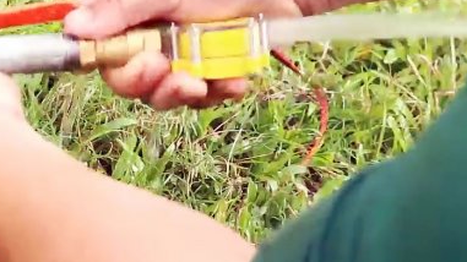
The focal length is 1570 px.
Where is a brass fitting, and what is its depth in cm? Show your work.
Location: (118, 48)
Edge pixels: (80, 59), (161, 38)
Apparent size = sqrt((161 - 80)^2 + (59 - 38)^2) = 84 px
Actual size ≈ 5.2 cm
Distance = focal length * actual size / apparent size = 1570 * 5.2 / 84 = 97.2 cm
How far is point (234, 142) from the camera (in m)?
1.218
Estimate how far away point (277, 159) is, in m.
1.226
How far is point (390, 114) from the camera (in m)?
1.294
